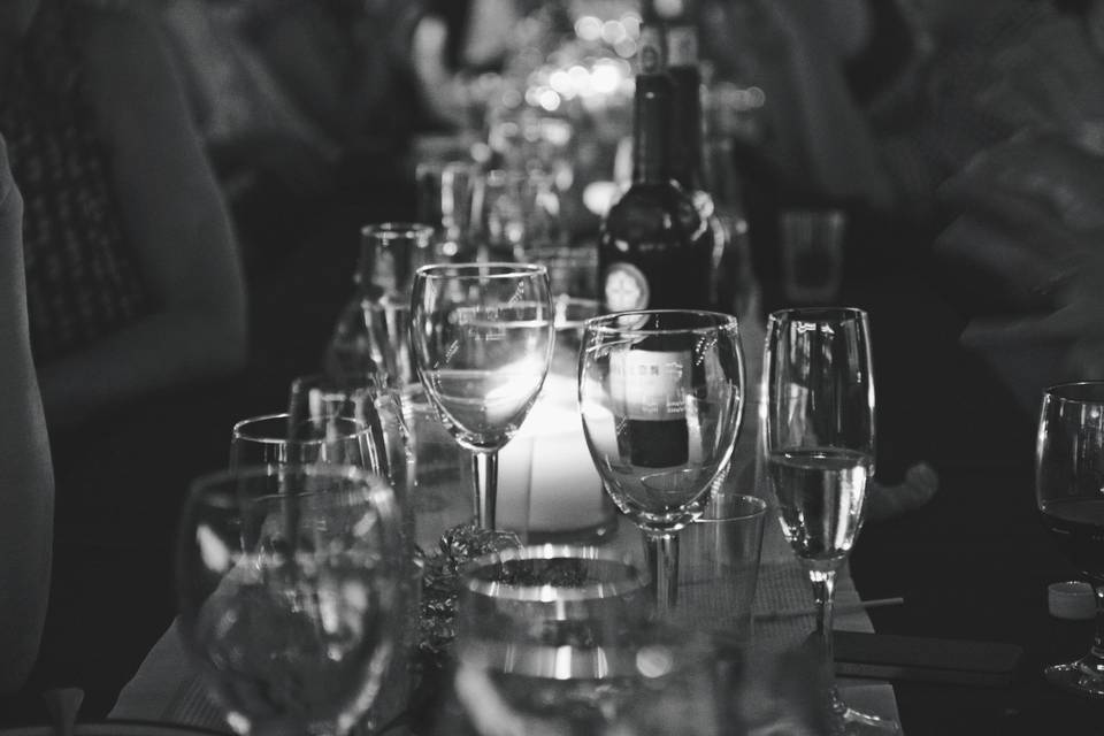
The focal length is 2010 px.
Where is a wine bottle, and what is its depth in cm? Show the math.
Location: (653, 212)
Edge pixels: (651, 25), (656, 308)
Size in the image = sqrt((656 - 651)**2 + (308 - 25)**2) = 283 px
Actual size ~ 19.1 cm
Depth = focal length * actual size / size in the image = 2010 * 19.1 / 283 = 135.7 cm
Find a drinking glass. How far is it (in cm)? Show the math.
Location: (661, 419)
Edge pixels: (661, 311), (661, 607)
Size in the image = 607 - 311 = 296 px
Actual size ~ 13.6 cm
Depth = focal length * actual size / size in the image = 2010 * 13.6 / 296 = 92.4 cm
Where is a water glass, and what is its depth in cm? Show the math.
Location: (304, 442)
Edge pixels: (230, 438), (382, 449)
Size in the image = sqrt((382 - 230)**2 + (449 - 438)**2) = 152 px
Actual size ~ 6.7 cm
Depth = focal length * actual size / size in the image = 2010 * 6.7 / 152 = 88.6 cm
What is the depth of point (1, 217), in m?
1.091
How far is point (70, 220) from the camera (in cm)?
182.6
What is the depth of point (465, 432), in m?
1.030
